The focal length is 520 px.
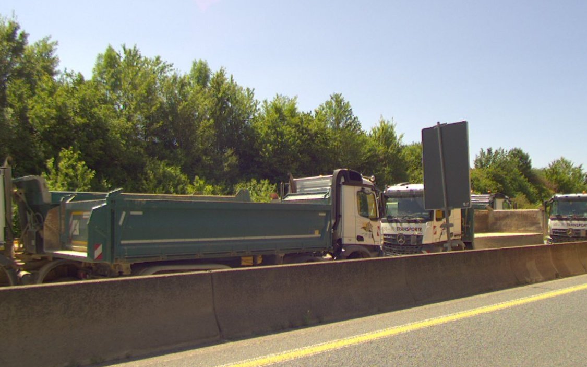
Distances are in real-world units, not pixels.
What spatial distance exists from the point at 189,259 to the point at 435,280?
5180 millimetres

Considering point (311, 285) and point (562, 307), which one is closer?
point (311, 285)

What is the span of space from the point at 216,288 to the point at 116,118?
29914 millimetres

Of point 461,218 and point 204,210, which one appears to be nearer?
point 204,210

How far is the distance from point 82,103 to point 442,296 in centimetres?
2742

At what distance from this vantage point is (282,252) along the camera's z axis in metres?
12.3

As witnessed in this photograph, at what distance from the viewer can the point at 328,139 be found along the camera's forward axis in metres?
45.6

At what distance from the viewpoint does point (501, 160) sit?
234ft

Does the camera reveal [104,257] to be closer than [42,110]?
Yes

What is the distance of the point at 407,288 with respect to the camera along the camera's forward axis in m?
8.87

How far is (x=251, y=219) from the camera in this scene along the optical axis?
1156 cm

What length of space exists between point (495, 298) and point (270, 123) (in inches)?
1346

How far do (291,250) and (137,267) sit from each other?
376 centimetres

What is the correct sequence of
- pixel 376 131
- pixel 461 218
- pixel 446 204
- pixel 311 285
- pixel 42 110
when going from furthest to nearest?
pixel 376 131 > pixel 42 110 > pixel 461 218 > pixel 446 204 > pixel 311 285

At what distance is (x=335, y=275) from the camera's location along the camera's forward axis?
784cm

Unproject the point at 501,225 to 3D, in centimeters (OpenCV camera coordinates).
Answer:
(942, 185, 2373)

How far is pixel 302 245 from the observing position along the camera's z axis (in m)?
12.6

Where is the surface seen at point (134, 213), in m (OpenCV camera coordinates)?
(-3.01, 0.55, 9.66)

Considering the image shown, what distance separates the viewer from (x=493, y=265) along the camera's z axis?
11.1m

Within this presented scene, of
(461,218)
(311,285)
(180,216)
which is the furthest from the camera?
(461,218)

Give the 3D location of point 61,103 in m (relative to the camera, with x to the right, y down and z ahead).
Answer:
(-13.38, -4.43, 29.66)

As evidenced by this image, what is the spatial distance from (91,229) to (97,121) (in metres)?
24.0

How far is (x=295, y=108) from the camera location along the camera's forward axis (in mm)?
44473
